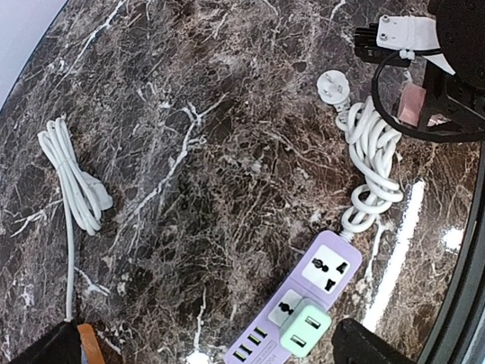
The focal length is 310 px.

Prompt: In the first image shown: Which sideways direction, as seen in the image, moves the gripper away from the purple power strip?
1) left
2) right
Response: 1

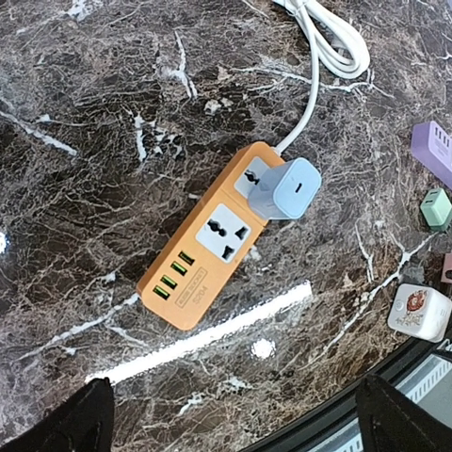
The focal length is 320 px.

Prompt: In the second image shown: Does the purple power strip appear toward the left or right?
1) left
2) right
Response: 2

